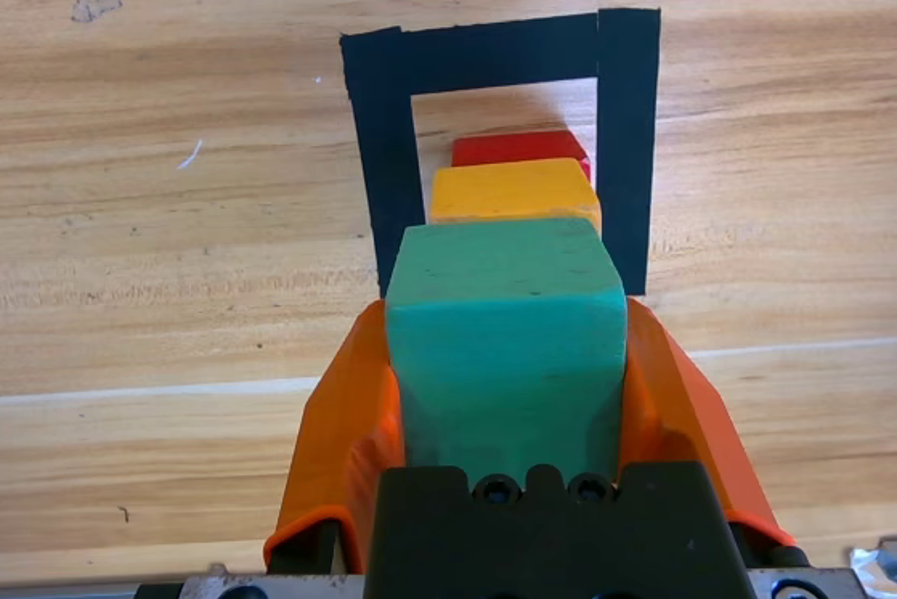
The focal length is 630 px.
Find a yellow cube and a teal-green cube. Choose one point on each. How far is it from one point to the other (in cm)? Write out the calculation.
Yellow cube: at (568, 187), depth ≈ 15.6 cm
Teal-green cube: at (504, 310), depth ≈ 10.4 cm
Difference in the image plane ≈ 3.4 cm
Depth difference = 15.6 − 10.4 = 5.2 cm
Straight-line distance = √(difference in the image plane² + depth difference²) = √(3.4² + 5.2²) = 6.2 cm
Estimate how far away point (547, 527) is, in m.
0.07
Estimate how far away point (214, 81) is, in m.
0.21
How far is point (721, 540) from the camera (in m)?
0.07
